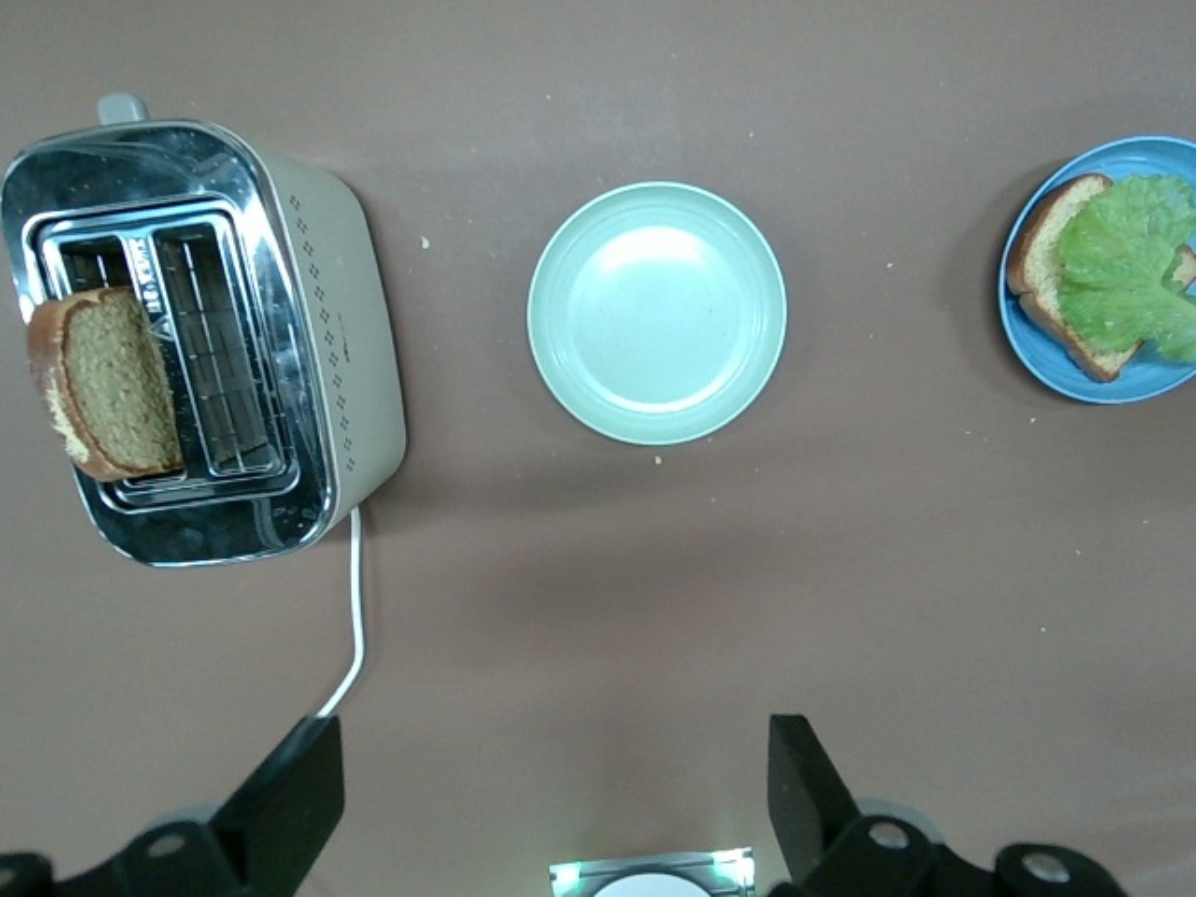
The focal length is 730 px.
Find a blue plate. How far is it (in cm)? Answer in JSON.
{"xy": [1148, 374], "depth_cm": 57.2}
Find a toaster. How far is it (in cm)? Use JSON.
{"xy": [243, 251], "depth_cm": 39.1}
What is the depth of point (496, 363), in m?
0.586
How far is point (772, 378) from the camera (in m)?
0.589
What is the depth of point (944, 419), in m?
0.597
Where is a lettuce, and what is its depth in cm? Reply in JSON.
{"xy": [1118, 247], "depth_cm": 51.6}
